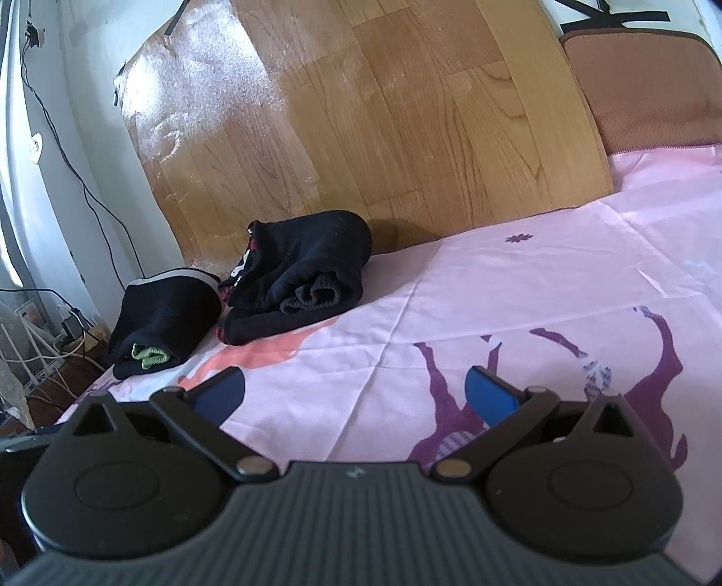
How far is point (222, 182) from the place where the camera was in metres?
0.487

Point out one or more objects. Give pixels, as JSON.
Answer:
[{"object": "brown cushion", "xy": [650, 86]}]

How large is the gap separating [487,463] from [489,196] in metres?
0.383

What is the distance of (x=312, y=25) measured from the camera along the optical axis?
33.4 centimetres

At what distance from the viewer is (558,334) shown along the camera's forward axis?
0.606ft

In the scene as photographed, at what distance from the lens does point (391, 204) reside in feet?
1.399

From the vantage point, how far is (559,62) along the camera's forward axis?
271 millimetres

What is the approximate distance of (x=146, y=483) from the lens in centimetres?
4.6

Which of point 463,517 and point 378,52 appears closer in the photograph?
point 463,517

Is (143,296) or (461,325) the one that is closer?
(461,325)

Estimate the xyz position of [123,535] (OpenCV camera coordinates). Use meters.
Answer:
(-0.039, 0.036, 0.033)

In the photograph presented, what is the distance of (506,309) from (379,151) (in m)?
0.275

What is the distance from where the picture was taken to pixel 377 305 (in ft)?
1.037

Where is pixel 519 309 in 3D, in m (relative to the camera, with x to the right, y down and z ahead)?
(0.110, 0.001, 0.224)

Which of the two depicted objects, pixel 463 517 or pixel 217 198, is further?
pixel 217 198

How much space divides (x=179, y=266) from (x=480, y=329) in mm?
593

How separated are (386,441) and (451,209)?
0.321m

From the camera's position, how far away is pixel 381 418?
0.186m
